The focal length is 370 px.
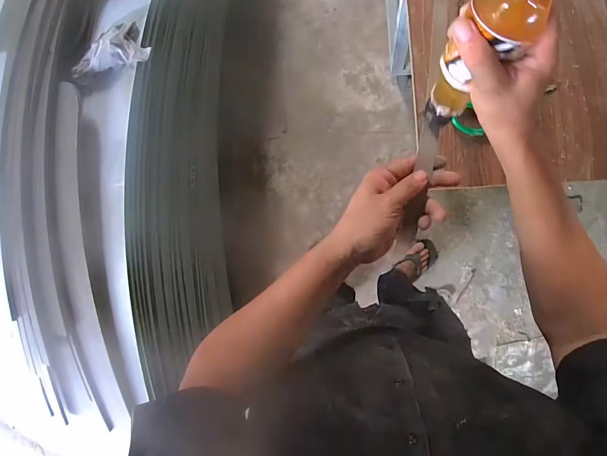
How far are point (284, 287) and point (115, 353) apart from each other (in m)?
0.840

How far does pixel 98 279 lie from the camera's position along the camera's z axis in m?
0.930

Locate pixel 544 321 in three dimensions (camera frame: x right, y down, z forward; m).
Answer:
(0.232, 0.099, 0.297)

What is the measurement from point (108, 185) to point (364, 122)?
938 millimetres

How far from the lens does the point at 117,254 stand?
2.984 ft

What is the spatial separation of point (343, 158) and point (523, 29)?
1219 millimetres

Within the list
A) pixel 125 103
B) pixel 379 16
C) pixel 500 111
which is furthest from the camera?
pixel 379 16

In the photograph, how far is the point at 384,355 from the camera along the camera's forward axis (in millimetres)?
369

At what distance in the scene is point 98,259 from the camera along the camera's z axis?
92.2 centimetres

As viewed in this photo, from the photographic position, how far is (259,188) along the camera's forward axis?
4.730 ft

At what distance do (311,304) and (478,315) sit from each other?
1216 mm

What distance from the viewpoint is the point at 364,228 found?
362mm

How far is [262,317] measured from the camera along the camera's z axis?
1.187 feet

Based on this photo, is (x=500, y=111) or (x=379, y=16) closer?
(x=500, y=111)

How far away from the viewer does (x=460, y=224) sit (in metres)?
1.319

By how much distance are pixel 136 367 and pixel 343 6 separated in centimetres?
154.2

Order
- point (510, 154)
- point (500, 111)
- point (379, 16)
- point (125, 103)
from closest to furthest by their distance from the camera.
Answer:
1. point (500, 111)
2. point (510, 154)
3. point (125, 103)
4. point (379, 16)

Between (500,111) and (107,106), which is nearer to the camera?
(500,111)

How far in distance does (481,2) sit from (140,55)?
3.189 ft

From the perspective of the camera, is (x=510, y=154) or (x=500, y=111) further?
(x=510, y=154)

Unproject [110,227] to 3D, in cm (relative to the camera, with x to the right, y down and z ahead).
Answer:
(-53.2, 0.8, 89.9)

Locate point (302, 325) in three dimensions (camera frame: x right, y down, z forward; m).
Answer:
(-0.003, 0.100, 0.368)

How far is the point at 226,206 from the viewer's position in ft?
4.825
